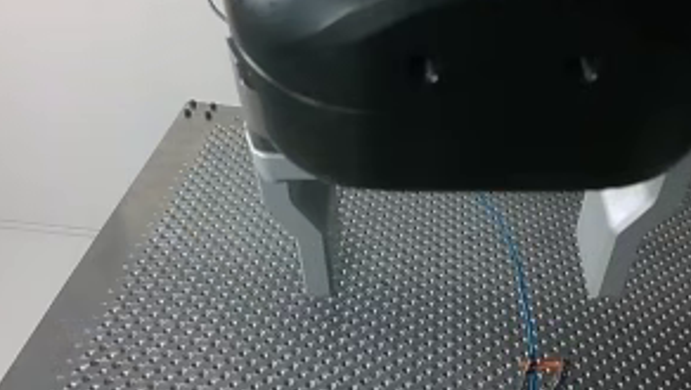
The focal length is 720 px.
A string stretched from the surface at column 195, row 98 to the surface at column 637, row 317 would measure 1.2m.
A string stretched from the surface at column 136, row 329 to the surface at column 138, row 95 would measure 1.1m.
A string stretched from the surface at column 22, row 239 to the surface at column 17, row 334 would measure 0.4m.
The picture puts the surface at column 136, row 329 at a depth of 0.7m.
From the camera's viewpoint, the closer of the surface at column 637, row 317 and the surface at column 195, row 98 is the surface at column 637, row 317.
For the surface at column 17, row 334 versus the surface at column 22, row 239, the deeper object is the surface at column 22, row 239.
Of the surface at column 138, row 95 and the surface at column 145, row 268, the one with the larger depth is the surface at column 138, row 95.
